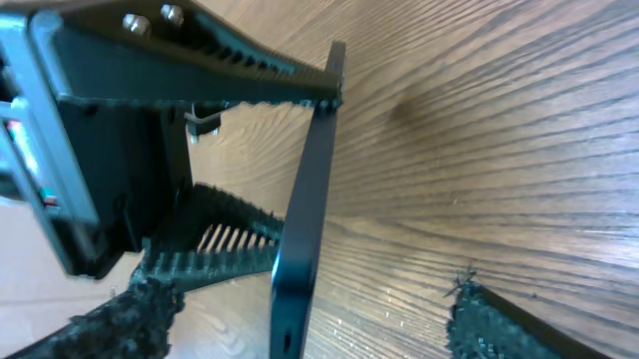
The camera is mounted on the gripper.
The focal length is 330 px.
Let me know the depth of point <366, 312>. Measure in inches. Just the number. 9.5
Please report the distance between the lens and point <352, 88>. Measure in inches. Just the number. 11.1
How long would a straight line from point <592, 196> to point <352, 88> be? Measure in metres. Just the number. 0.189
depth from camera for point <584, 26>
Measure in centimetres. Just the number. 15.1
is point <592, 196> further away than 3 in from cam Yes
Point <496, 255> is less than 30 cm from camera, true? Yes
